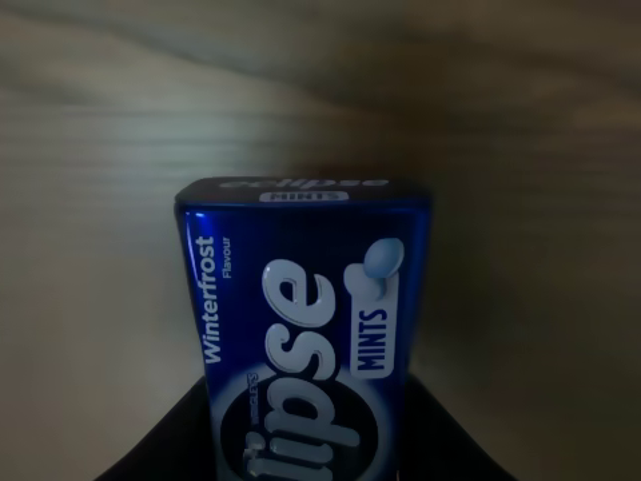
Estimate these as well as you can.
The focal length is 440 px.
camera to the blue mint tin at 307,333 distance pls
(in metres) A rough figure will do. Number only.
0.06
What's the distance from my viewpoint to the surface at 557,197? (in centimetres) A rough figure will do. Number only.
13
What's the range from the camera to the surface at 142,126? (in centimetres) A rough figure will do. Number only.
13
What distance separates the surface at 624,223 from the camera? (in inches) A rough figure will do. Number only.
5
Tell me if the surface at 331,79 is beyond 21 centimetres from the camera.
No
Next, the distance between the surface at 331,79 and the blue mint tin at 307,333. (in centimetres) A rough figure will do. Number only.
9
